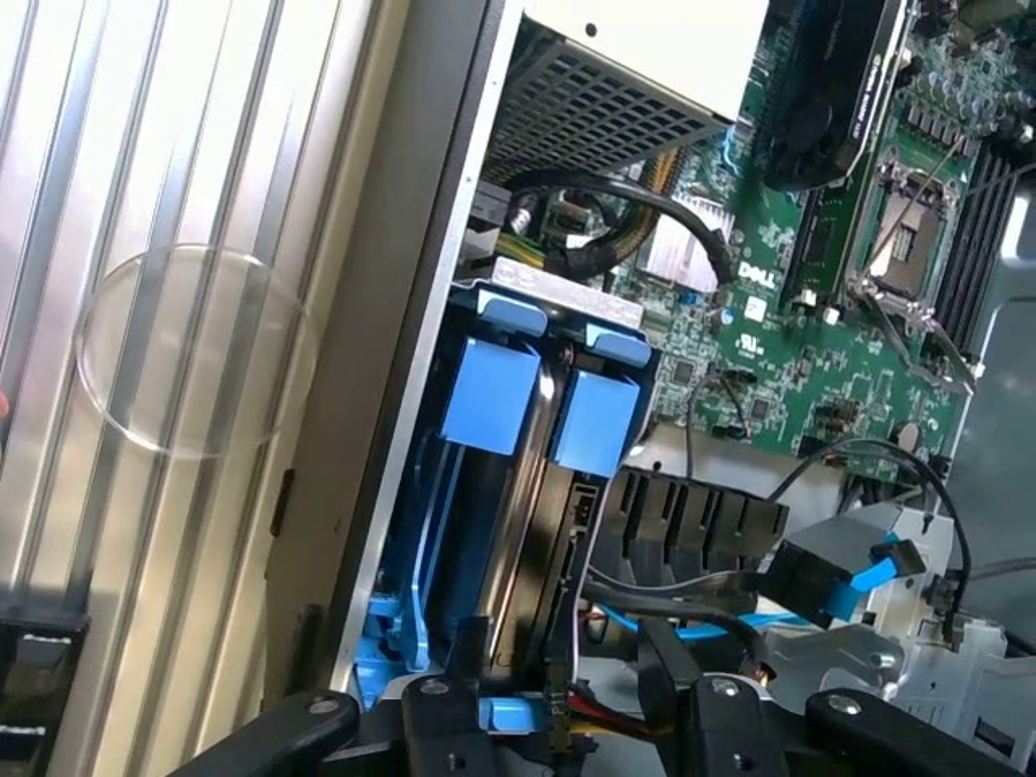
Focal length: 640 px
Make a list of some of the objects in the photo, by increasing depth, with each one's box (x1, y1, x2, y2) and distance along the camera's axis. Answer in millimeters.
black plastic part: [806, 690, 1018, 777]; 87 mm
black plastic part: [401, 677, 497, 777]; 88 mm
black plastic part: [168, 691, 359, 777]; 90 mm
black plastic part: [761, 541, 851, 628]; 142 mm
black cable: [583, 581, 769, 677]; 174 mm
black cable: [588, 565, 762, 597]; 226 mm
blue cable: [596, 604, 809, 641]; 233 mm
black cable: [507, 170, 737, 287]; 237 mm
black plastic part: [592, 469, 788, 586]; 260 mm
black plastic part: [871, 541, 926, 578]; 262 mm
clear round plastic dish: [74, 244, 317, 460]; 281 mm
black cable: [970, 557, 1036, 581]; 336 mm
green motherboard: [610, 29, 1015, 458]; 380 mm
black plastic part: [934, 142, 1017, 351]; 413 mm

